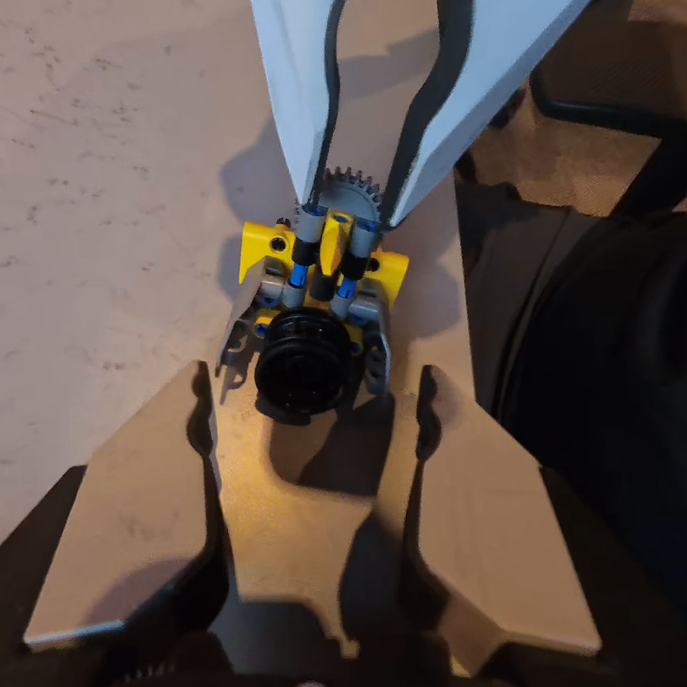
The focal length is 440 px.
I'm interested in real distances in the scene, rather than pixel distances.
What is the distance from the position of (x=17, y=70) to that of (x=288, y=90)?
6.70 inches

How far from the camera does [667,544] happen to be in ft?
0.622

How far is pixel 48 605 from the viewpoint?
0.056 m

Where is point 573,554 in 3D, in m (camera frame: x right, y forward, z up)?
(0.038, 0.070, -0.036)

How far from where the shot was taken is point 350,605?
0.432 ft

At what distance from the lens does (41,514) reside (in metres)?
0.071

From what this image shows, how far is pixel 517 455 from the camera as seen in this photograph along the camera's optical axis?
93 mm

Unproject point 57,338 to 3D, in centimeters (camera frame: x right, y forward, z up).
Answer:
(-10.2, 15.0, 0.0)

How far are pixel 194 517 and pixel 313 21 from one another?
9.4 cm

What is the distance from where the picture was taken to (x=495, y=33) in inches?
3.67

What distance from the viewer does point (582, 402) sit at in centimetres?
24.3

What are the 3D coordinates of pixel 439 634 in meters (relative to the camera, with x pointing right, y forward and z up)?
(0.015, 0.065, -0.047)

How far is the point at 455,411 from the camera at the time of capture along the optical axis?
0.350 feet

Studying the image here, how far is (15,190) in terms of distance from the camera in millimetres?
172
